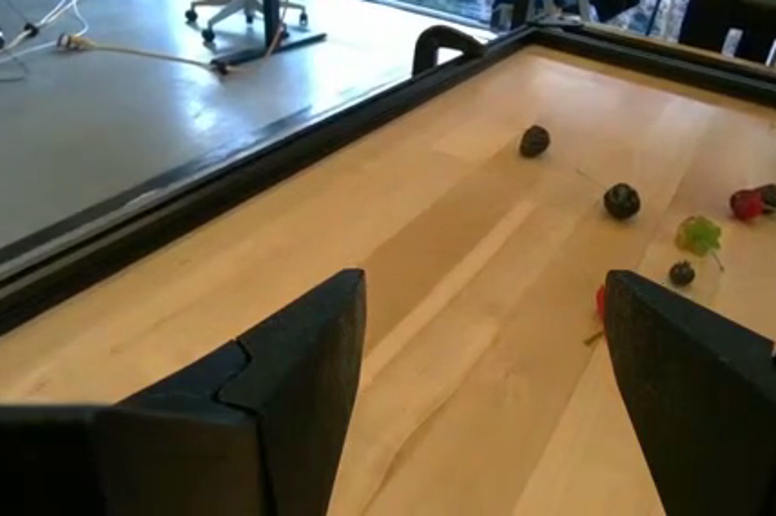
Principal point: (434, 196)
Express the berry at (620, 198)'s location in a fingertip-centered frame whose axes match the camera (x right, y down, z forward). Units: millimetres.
120, -18, 302
